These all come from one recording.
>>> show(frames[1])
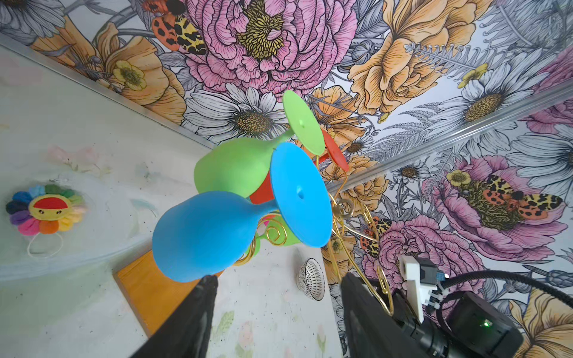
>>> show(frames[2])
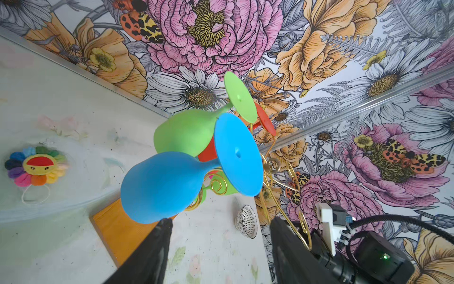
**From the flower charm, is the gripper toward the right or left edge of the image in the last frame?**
right

